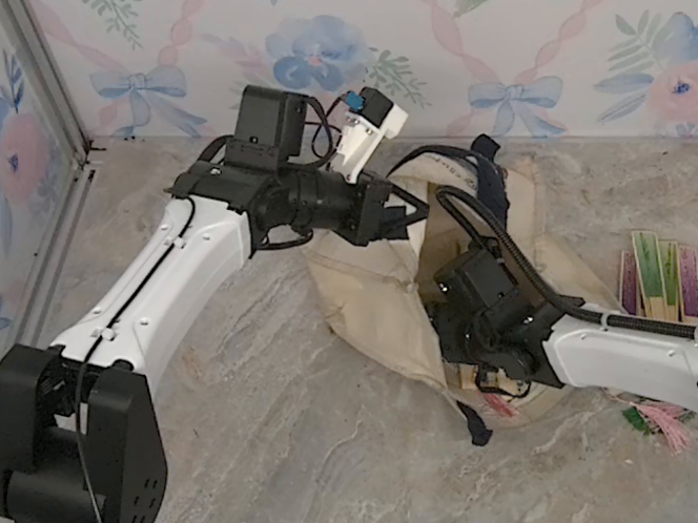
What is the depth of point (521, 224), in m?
0.905
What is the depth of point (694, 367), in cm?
56.1
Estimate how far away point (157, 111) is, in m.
1.234
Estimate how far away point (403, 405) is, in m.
0.958
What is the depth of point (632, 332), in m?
0.635
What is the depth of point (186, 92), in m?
1.206
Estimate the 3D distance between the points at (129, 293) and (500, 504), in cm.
53.1
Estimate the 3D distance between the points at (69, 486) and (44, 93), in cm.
81.6
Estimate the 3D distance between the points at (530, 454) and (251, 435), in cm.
33.1
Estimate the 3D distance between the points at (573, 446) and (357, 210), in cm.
40.7
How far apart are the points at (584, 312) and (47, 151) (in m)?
0.888
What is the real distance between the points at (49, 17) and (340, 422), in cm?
68.9
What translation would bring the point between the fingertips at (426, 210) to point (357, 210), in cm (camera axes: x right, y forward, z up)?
-6.7, -8.3, -0.2
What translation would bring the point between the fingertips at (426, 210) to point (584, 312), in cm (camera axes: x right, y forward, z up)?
13.7, -13.5, -9.3
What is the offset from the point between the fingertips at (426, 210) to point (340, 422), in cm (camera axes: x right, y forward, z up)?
-10.1, 11.5, -25.4
